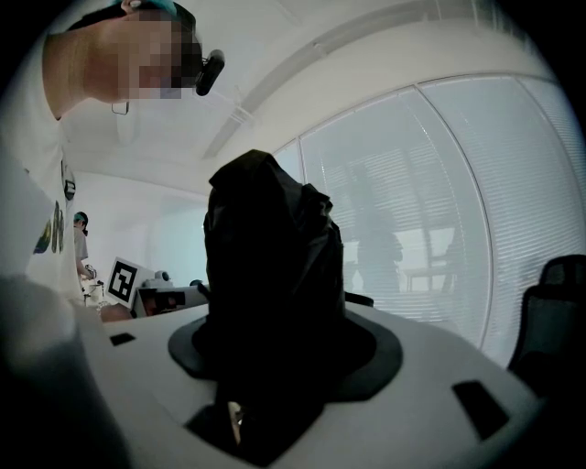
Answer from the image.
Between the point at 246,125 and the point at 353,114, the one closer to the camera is the point at 353,114.
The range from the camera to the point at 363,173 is 84.1 cm.
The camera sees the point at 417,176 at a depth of 62.5 cm.
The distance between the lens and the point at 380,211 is 76.8 cm.
